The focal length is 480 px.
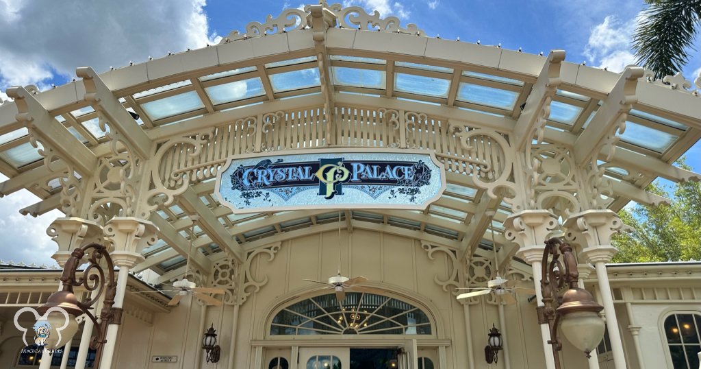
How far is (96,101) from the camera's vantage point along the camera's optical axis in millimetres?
4871

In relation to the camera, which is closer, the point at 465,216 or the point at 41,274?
the point at 41,274

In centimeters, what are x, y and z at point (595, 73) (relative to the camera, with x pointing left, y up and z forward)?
(-249, 113, 482)

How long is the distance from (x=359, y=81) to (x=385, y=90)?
337mm

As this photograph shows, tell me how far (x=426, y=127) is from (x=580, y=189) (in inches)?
74.5

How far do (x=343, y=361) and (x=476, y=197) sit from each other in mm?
4374

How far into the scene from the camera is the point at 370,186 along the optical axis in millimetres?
5523

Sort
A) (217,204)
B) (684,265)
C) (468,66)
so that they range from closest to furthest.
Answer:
(468,66) < (684,265) < (217,204)

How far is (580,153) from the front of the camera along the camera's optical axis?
5.44 metres

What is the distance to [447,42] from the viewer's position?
5.03 metres

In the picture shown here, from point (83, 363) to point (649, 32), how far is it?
11.5 meters

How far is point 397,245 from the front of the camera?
34.9ft

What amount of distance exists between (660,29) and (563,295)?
9.45 m

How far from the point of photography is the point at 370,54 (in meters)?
5.09

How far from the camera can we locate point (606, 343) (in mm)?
7801

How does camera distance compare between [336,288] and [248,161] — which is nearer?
[248,161]

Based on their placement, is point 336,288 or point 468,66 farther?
point 336,288

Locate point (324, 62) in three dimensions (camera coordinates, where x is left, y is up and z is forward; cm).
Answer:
(29, 134, 523)

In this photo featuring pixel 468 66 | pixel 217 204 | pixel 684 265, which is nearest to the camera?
pixel 468 66

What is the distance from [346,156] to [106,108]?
105 inches

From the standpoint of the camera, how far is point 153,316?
10320mm

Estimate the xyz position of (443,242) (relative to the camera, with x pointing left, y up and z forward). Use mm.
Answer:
(-2049, -1278, 10500)

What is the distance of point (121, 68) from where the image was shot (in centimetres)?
527
